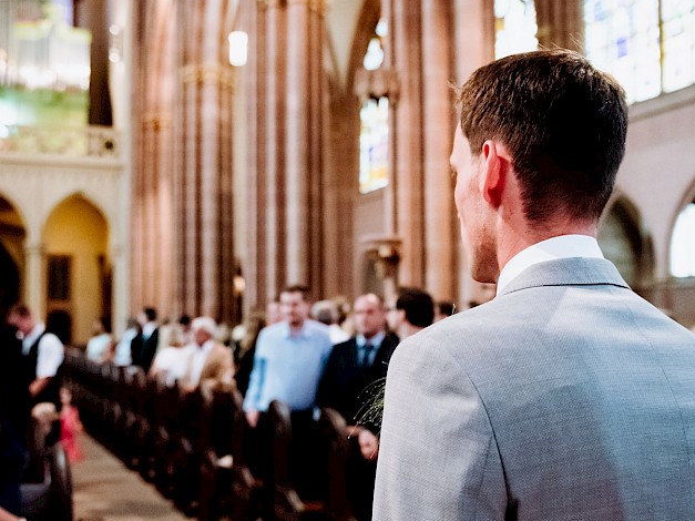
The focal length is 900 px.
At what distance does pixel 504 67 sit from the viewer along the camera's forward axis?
1062 millimetres

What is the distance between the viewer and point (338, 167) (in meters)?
23.9

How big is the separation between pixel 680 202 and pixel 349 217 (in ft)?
33.1

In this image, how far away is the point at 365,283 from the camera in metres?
23.2

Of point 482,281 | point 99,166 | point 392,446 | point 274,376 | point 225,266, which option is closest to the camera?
point 392,446

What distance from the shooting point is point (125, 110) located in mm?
23616

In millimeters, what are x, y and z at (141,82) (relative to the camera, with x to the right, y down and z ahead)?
(-5024, -4334, 21932)

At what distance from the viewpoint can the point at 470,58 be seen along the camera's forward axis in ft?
28.1

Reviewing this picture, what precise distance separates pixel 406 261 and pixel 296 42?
555cm

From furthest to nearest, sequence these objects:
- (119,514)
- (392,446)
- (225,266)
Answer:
(225,266) → (119,514) → (392,446)

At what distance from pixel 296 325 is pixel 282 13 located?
8.31 meters

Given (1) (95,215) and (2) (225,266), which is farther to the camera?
(1) (95,215)

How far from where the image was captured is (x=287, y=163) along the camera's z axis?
13247 millimetres

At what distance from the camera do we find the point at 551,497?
91cm

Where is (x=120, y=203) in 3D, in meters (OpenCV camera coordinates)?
(-5.94, -1.49, 23.45)

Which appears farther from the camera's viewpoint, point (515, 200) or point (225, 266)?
point (225, 266)

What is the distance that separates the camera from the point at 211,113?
18071 millimetres

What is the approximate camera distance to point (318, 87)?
13352mm

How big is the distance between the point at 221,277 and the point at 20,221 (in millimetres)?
11767

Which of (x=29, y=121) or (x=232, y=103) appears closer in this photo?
(x=232, y=103)

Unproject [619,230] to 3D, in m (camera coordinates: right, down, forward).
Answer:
(5.43, -0.61, 18.11)

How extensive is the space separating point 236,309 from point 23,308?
16161mm

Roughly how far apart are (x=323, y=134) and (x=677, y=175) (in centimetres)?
630
